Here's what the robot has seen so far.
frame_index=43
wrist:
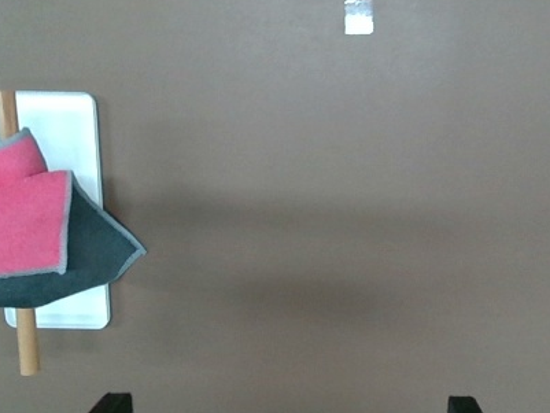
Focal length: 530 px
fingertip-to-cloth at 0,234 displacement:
246 mm to the left, 18 mm up and 252 mm forward
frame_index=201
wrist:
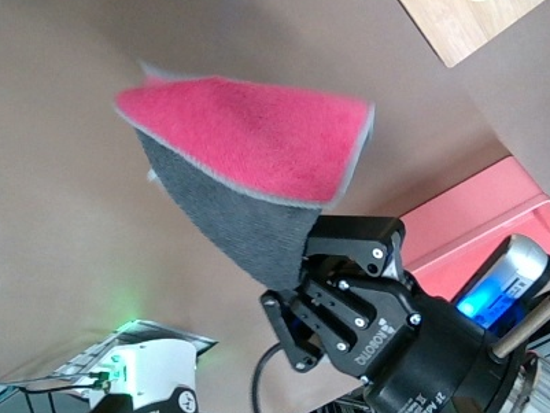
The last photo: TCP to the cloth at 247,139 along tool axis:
182 mm
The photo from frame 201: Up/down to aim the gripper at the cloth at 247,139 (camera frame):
up
